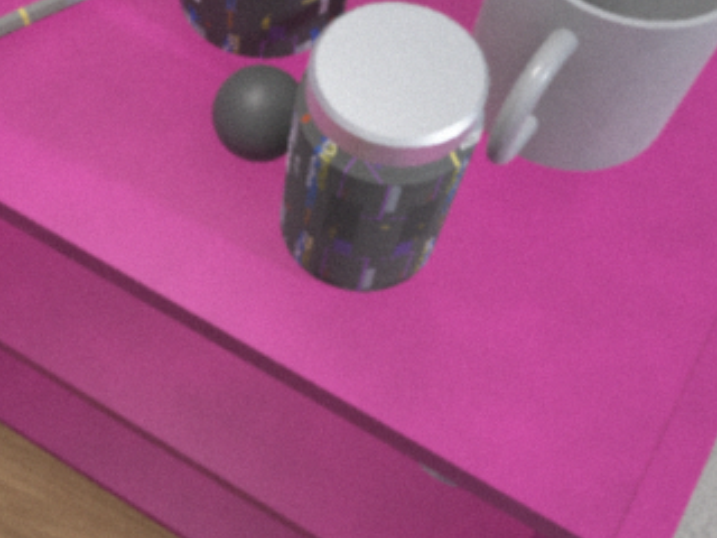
1. From this vantage point, how far off is the spot at [339, 240] in centimetres? Roughly is fine. Number only.
39
2. Identify the one closer to the camera: the jar at pixel [379, 144] or the ball at pixel [256, 113].
jar
3. What is the distance between the ball at pixel [256, 113] and the jar at pixel [379, 144], measured point to point in centimetres? Roughly is fine. Number only.
9
4. i need the depth for the spot at [97, 478]
In centimetres, please. Roughly is fine. Number only.
76
5. How far back from the spot at [211, 323] is the spot at [184, 16] along the optical axis in centimetres? Roughly is fine. Number only.
7
6. Tell me the distance between the camera and the spot at [411, 337]. In centimetres, please. Roughly is fine. Number only.
42
